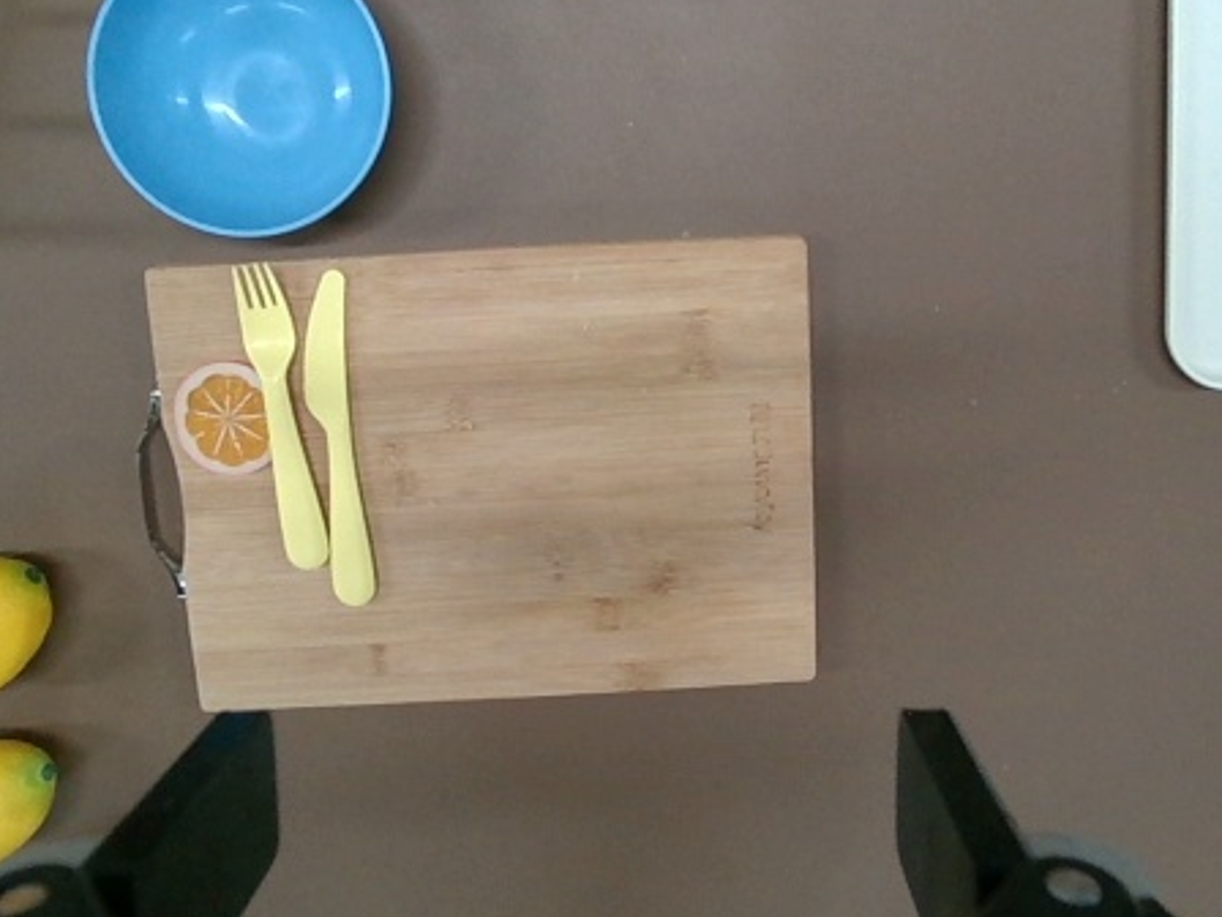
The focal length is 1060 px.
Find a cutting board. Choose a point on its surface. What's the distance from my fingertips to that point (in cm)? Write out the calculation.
Where the fingertips would meet: pixel (588, 734), depth ≈ 16.4 cm
Cutting board: pixel (568, 489), depth ≈ 54.4 cm
Ahead = object depth − fingertip depth = 54.4 − 16.4 = 38.0 cm
Right of the fingertips ≈ -3.4 cm
Down from the fingertips ≈ 1.8 cm
Total distance = √(ahead² + right² + down²) = √(38.0² + (-3.4)² + 1.8²) = 38.2 cm
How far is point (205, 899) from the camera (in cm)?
12.8
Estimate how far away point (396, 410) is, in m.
0.535
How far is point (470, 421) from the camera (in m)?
0.537
